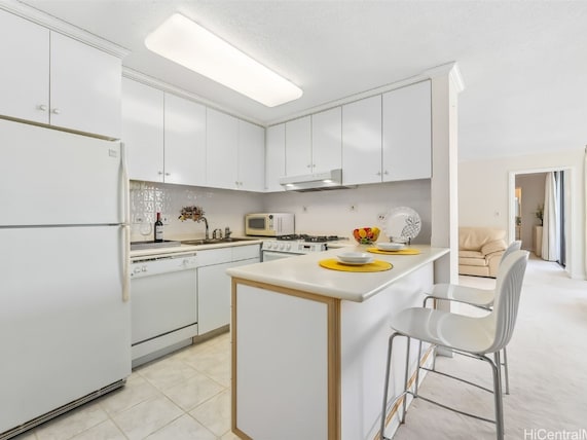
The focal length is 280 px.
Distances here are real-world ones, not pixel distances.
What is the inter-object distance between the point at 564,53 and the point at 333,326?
2634mm

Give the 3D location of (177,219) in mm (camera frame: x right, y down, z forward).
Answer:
(-1236, -5, 2954)

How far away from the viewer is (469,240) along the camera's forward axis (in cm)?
574

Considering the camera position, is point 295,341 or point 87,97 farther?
point 87,97

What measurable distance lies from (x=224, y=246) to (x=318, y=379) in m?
1.83

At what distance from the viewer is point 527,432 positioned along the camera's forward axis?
1590mm

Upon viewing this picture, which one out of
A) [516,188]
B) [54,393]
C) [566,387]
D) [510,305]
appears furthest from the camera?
[516,188]

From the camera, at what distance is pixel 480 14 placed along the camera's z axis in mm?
1696

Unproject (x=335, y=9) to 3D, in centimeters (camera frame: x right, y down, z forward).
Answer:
(23, -118, 161)

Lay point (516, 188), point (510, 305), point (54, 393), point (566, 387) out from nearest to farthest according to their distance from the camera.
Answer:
point (510, 305)
point (54, 393)
point (566, 387)
point (516, 188)

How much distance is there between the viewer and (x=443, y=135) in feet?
7.82

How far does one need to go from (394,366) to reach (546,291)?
13.7 feet

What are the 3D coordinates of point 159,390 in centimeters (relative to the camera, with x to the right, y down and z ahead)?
(-89, 113, 185)

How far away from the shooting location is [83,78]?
69.5 inches

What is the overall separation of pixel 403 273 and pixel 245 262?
195 cm

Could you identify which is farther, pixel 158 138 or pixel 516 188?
pixel 516 188

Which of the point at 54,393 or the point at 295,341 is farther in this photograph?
the point at 54,393

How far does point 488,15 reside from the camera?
67.2 inches

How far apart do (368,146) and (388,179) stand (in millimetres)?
382

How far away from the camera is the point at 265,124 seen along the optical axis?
3.59m

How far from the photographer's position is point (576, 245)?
206 inches

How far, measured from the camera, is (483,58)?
2.19 metres

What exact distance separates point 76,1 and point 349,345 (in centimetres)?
226
